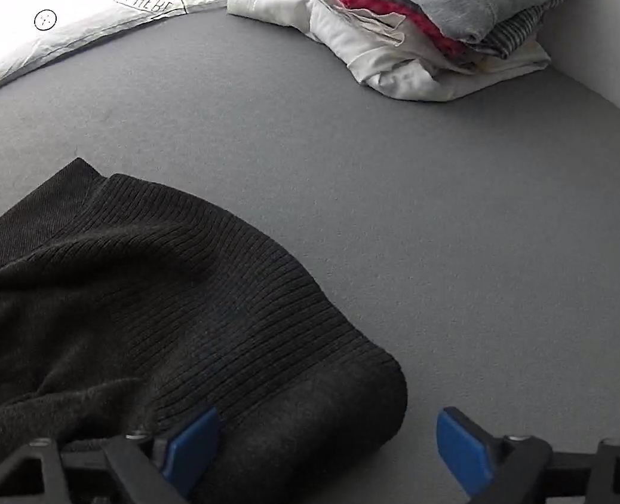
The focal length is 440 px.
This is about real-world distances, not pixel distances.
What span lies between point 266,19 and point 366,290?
0.395 metres

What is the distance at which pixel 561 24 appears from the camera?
484mm

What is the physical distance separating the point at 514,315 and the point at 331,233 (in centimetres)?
11.7

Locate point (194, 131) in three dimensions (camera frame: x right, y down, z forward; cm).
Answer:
(-8.8, -9.3, 32.5)

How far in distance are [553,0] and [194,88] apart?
0.403m

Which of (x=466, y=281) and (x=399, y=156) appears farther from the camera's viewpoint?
(x=399, y=156)

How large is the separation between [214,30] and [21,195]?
31.2cm

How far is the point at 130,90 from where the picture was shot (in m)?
0.368

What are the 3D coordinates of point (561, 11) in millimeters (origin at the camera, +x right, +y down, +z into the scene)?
(333, -342, 473)

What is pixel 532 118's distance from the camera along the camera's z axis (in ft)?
1.320

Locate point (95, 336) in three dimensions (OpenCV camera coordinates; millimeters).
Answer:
(-92, 34, 172)

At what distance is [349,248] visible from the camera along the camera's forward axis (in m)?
0.256

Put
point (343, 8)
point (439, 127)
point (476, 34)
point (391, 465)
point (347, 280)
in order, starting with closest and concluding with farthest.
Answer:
point (391, 465)
point (347, 280)
point (476, 34)
point (439, 127)
point (343, 8)

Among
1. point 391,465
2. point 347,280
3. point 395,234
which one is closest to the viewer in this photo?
point 391,465

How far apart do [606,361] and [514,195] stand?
5.63 inches

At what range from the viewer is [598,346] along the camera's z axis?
223 mm

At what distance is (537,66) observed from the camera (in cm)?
50.3

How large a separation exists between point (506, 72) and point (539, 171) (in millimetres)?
188

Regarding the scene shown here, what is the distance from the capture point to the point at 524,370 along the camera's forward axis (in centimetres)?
21.0

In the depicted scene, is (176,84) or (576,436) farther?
(176,84)

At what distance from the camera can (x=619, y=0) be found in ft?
1.323

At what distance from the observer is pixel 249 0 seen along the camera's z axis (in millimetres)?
472

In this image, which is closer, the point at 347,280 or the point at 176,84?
the point at 347,280
